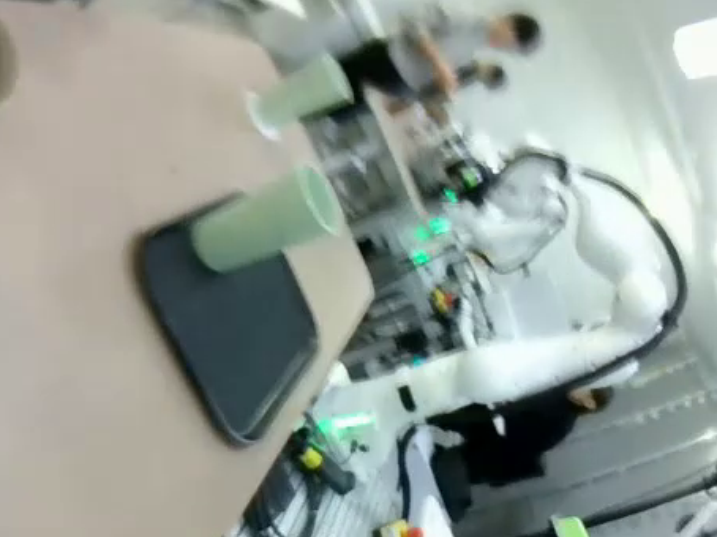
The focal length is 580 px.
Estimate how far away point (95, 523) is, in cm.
39.9
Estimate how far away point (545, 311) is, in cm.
272.0
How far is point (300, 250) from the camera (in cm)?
96.0
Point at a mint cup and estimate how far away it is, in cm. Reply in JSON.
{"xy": [294, 210], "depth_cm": 60.3}
